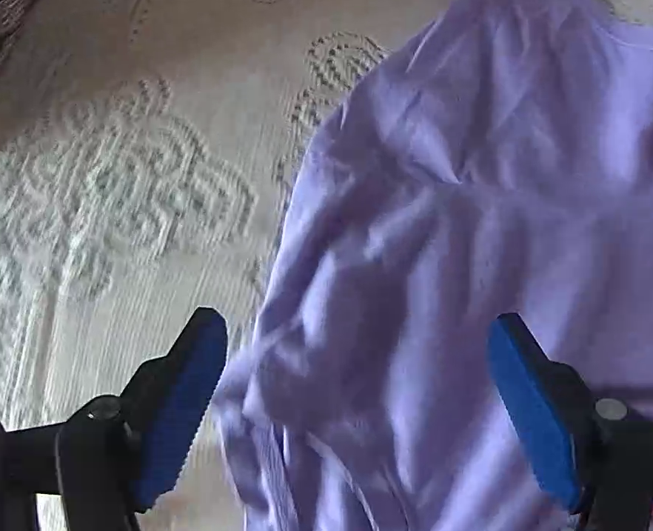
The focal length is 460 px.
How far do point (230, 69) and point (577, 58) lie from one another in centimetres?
15.7

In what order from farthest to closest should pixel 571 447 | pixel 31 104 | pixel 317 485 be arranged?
pixel 31 104 > pixel 317 485 > pixel 571 447

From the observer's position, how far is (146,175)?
17.5 centimetres

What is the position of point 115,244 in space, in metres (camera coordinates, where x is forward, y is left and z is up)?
(0.173, 0.086, 0.006)

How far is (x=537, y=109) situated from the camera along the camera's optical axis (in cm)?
16.3

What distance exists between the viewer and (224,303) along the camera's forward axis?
0.554 ft

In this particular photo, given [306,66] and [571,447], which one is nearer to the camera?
[571,447]

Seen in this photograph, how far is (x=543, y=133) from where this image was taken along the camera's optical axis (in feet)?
0.528

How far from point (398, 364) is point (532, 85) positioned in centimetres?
12.5

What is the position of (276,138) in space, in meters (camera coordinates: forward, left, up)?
(0.176, 0.020, 0.050)

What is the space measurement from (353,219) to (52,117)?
0.151 m

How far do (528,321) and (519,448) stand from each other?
0.050m

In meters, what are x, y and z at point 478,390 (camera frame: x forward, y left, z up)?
(0.158, -0.055, -0.047)

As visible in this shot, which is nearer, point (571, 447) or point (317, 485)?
point (571, 447)

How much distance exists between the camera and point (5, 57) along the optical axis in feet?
0.611

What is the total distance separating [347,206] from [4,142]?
174mm

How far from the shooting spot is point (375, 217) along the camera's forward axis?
0.548 ft

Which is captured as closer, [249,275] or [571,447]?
[571,447]

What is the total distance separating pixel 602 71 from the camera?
165 mm

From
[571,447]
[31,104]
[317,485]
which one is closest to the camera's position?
[571,447]

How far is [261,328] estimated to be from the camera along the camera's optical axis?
6.43 inches

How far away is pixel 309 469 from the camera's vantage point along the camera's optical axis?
159 mm

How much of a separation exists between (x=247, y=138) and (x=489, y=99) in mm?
99
